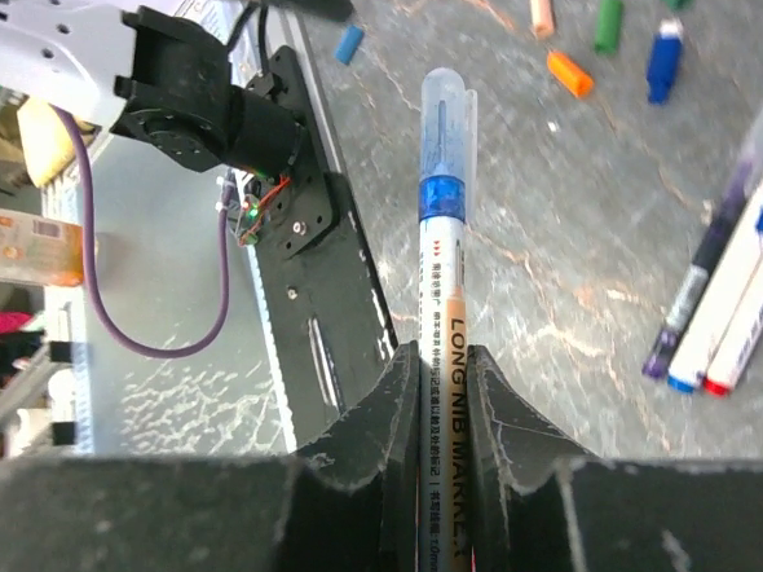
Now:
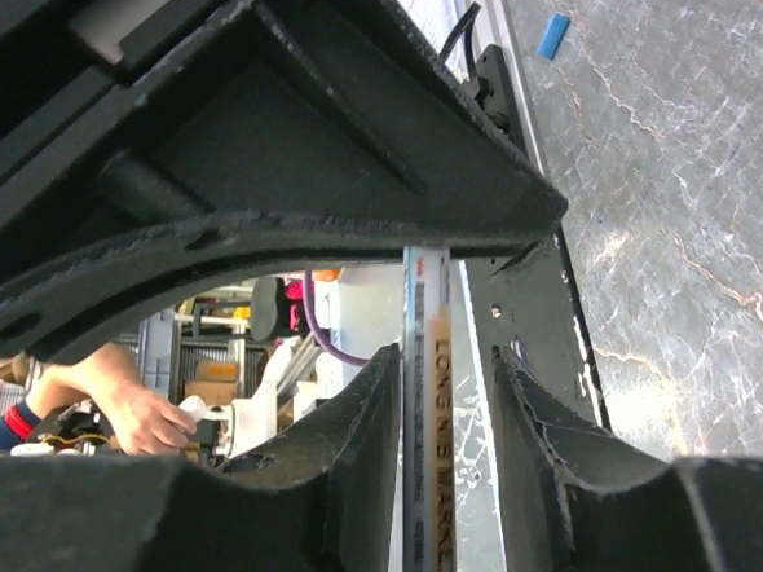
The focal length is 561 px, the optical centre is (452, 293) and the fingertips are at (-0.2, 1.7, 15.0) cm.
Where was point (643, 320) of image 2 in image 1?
[435, 284]
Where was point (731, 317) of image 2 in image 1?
[506, 273]
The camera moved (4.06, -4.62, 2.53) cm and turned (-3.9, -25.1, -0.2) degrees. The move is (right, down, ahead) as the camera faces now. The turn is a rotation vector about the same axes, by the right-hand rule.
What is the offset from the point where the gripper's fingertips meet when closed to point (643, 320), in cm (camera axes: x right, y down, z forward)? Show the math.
In image 1: (435, 284)
Lens distortion: small
Corrected for the turn = (435, 284) rotated by (3.9, 25.1, 0.2) degrees = (695, 243)
Parallax in y = 243 - 320 = -77 px
Pixels from centre = 243 - 293 = -50 px
Depth = (focal length · move down - pixels from centre · move ahead) / parallax = (561 · (-4.62) - (-50) · 2.53) / (-77) = (-2591.82 - (-126.5)) / (-77) = -2465.32 / (-77) = 32.0 cm
Right of the camera = (x - centre x) · depth / focal length = (643 - 452) · 32.0 / 561 = 10.9 cm
Down from the camera = (y - centre y) · depth / focal length = (320 - 293) · 32.0 / 561 = 1.5 cm
Offset = (right, down, depth) - fingertips = (10.9, 1.5, 32.0) - (-0.2, 1.7, 15.0) = (11.1, -0.2, 17.0) cm
Is that point where the fingertips would close? no
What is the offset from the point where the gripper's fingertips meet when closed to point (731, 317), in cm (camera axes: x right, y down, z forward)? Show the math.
In image 1: (506, 273)
Lens distortion: small
Corrected for the turn = (506, 273) rotated by (3.9, 25.1, 0.2) degrees = (785, 228)
Parallax in y = 228 - 317 = -89 px
Pixels from centre = 228 - 293 = -65 px
Depth = (focal length · move down - pixels from centre · move ahead) / parallax = (561 · (-4.62) - (-65) · 2.53) / (-89) = (-2591.82 - (-164.45)) / (-89) = -2427.37 / (-89) = 27.3 cm
Right of the camera = (x - centre x) · depth / focal length = (731 - 452) · 27.3 / 561 = 13.6 cm
Down from the camera = (y - centre y) · depth / focal length = (317 - 293) · 27.3 / 561 = 1.2 cm
Offset = (right, down, depth) - fingertips = (13.6, 1.2, 27.3) - (-0.2, 1.7, 15.0) = (13.8, -0.5, 12.3) cm
Is that point where the fingertips would close? no
